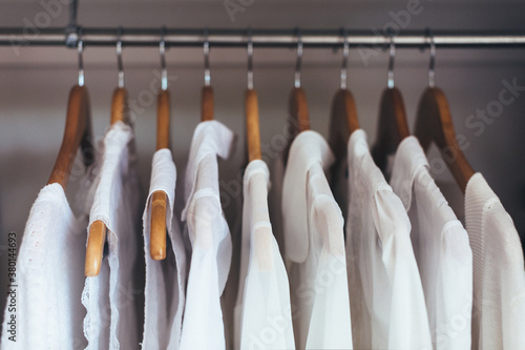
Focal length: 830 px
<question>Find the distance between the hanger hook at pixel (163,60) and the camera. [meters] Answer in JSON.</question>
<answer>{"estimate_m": 0.894}</answer>
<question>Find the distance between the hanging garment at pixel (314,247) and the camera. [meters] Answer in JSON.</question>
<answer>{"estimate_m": 0.765}</answer>
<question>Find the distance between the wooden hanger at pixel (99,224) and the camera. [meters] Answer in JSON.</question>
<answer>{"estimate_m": 0.721}</answer>
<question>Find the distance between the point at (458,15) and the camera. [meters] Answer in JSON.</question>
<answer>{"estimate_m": 1.051}</answer>
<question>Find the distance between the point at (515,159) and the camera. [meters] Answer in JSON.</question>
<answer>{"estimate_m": 1.074}</answer>
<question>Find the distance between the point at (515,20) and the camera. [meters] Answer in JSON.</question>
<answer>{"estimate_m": 1.051}</answer>
